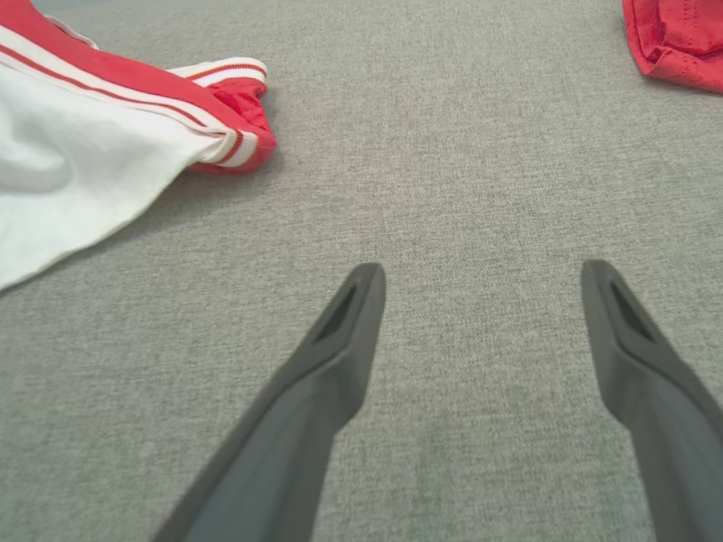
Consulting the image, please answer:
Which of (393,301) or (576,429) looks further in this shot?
(393,301)

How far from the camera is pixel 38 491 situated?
0.542 feet

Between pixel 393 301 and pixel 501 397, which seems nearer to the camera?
pixel 501 397

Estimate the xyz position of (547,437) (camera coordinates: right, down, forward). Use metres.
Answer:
(0.052, 0.047, 0.136)

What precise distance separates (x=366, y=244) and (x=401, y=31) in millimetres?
161

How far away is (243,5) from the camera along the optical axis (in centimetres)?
35.5

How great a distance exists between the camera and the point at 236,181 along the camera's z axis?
21.7 cm

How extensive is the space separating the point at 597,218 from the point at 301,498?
0.472ft

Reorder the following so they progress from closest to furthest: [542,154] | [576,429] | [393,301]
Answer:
[576,429]
[393,301]
[542,154]

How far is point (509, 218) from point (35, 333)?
17.0cm

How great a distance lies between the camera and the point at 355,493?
0.468ft

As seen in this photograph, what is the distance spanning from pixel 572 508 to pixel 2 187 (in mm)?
248

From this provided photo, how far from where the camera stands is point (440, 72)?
9.59 inches

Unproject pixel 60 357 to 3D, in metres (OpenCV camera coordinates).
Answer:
(-0.098, 0.028, 0.186)

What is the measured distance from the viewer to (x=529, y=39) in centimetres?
25.0

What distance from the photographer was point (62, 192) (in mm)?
221

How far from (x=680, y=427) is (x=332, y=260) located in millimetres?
134

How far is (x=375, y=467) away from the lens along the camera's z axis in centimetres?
14.4

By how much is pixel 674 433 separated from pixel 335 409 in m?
0.052

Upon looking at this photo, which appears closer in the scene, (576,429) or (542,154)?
(576,429)

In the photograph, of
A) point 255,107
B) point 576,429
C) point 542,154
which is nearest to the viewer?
point 576,429

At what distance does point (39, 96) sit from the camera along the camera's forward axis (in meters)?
0.217

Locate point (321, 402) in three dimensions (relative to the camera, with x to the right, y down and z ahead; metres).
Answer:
(-0.006, 0.020, 0.080)
